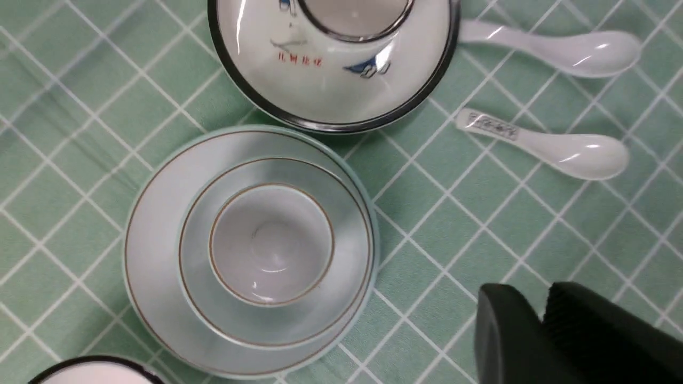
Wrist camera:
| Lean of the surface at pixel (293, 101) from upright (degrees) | 58 |
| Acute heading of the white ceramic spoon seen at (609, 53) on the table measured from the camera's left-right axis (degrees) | 7 |
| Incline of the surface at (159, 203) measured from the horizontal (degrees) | 16 |
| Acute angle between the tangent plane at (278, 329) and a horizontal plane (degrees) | 50 |
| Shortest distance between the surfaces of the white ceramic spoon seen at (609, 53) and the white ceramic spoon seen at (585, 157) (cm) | 5.1 |
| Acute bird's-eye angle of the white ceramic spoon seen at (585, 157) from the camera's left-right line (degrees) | 13 |
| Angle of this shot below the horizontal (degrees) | 81 |
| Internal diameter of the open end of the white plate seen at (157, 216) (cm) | 16.3 |
